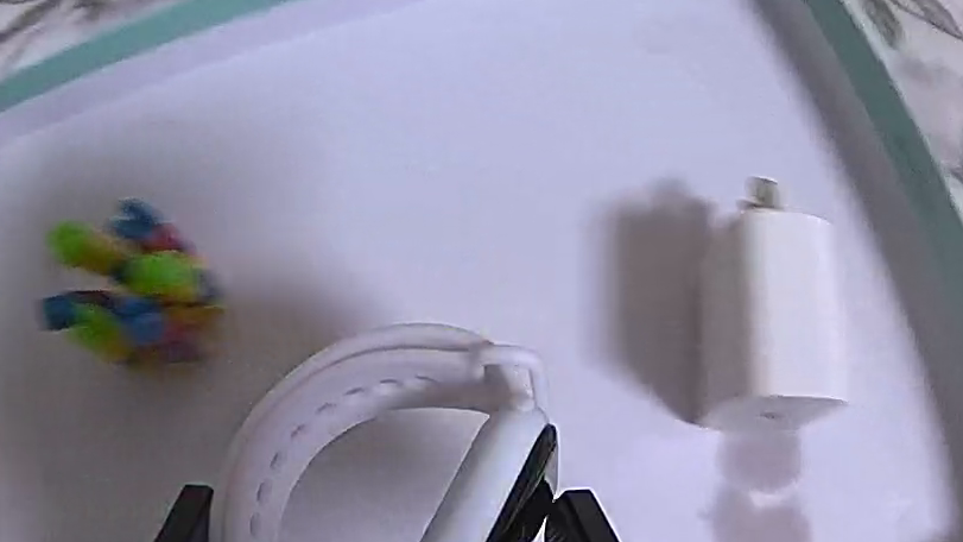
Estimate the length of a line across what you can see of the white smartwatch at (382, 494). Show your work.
True span ≈ 5.0 cm
Edge pixels: (226, 467), (542, 523)
Span in the image = √((542 - 226)² + (523 - 467)²) = 321 px
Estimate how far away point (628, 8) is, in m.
0.21
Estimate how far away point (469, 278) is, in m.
0.20
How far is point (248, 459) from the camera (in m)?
0.11
